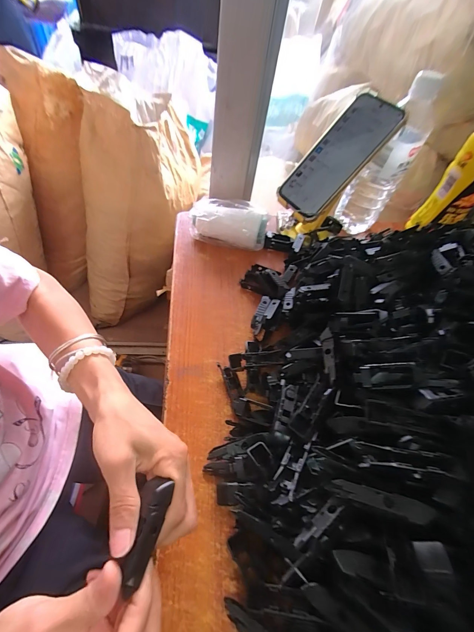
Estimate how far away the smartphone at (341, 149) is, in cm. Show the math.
Edges: (387, 100), (292, 210)
True size across the view ~ 20.4 cm
Apparent size = sqrt((387 - 292)**2 + (210 - 100)**2) = 145 px
Focal length ~ 290 px
Depth = focal length * true size / apparent size = 290 * 20.4 / 145 = 40.8 cm
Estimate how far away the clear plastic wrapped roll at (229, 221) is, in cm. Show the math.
Edges: (190, 215), (266, 229)
True size across the view ~ 12.0 cm
Apparent size = sqrt((266 - 190)**2 + (229 - 215)**2) = 77 px
Depth = focal length * true size / apparent size = 290 * 12.0 / 77 = 45.2 cm
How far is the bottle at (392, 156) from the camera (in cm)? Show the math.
Edges: (440, 74), (345, 230)
True size across the view ~ 27.5 cm
Apparent size = sqrt((440 - 345)**2 + (230 - 74)**2) = 183 px
Depth = focal length * true size / apparent size = 290 * 27.5 / 183 = 43.6 cm
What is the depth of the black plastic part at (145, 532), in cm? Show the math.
Edges: (162, 477), (122, 599)
True size across the view ~ 8.2 cm
Apparent size = sqrt((162 - 122)**2 + (599 - 477)**2) = 128 px
Depth = focal length * true size / apparent size = 290 * 8.2 / 128 = 18.6 cm
